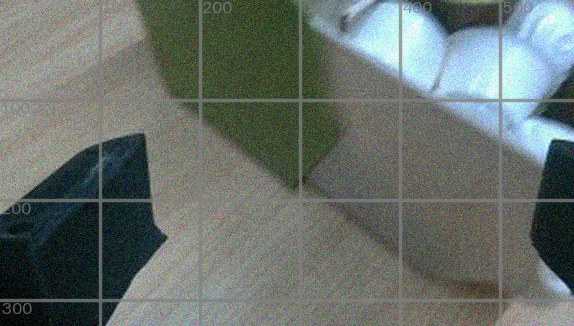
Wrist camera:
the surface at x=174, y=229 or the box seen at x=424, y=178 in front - The box seen at x=424, y=178
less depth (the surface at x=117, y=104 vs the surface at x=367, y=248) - The surface at x=367, y=248
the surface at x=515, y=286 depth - 0.18 m
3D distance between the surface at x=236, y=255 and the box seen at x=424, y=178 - 0.11 m
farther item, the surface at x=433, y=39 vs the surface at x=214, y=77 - The surface at x=214, y=77
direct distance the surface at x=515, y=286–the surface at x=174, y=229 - 0.17 m
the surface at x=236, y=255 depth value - 0.24 m
